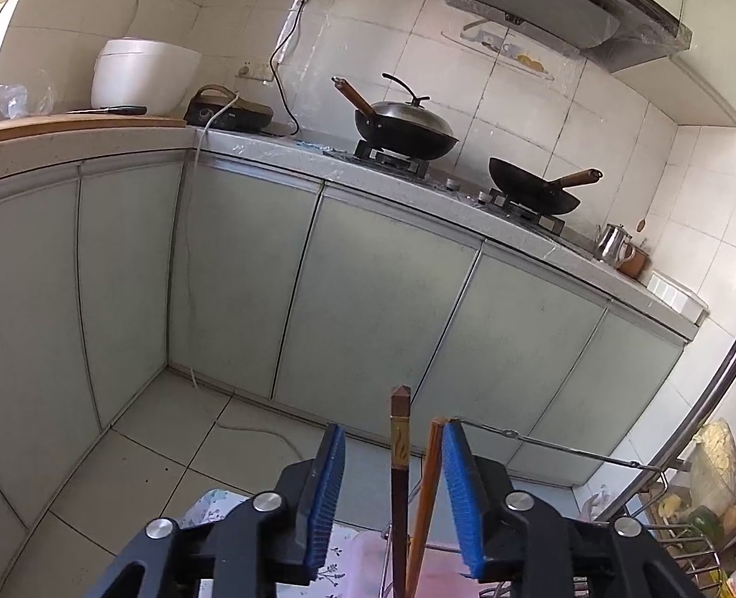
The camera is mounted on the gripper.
* **farther item, the spot at <287, 377> vs the spot at <472, 476>:** The spot at <287, 377>.
* **3D dist the spot at <653, 251> to the spot at <575, 102>:** 25.7 inches.
* **closest to lens, the spot at <653, 251> or the spot at <380, 488>:** The spot at <380, 488>.
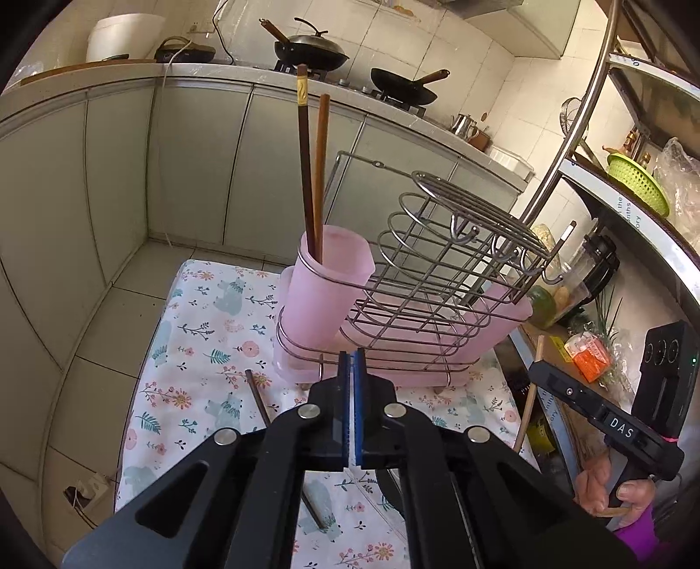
* **farther item, the spot at <180, 286> vs the spot at <164, 322>:** The spot at <180, 286>.
* **3D dist the spot at <360, 391> to the spot at <180, 286>:** 12.6 inches.
* **closest to lens, the spot at <178, 457> or the spot at <382, 108>:** The spot at <178, 457>.
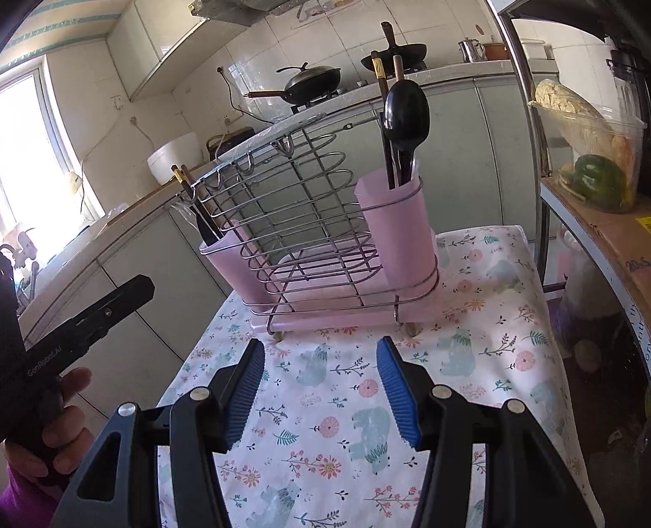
* **farther item, the spot at <460, 231> vs the spot at <476, 120>:** The spot at <476, 120>.
* **3D dist the spot at <366, 372> to the spot at <201, 434>:** 8.9 inches.
* **closest to lens, the spot at <222, 70> or the spot at <318, 276>:** The spot at <318, 276>.
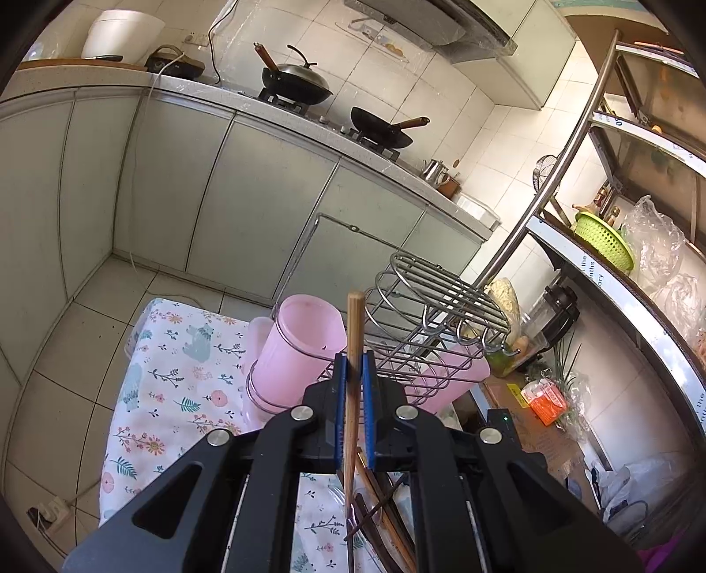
* **farther item, the spot at <493, 164> vs the spot at <251, 242>:** The spot at <493, 164>.
* **3D dist the spot at <565, 361> to the spot at <335, 107>:** 58.5 inches.
* **closest to lens, the spot at <246, 284> or the spot at <565, 361>:** The spot at <565, 361>.
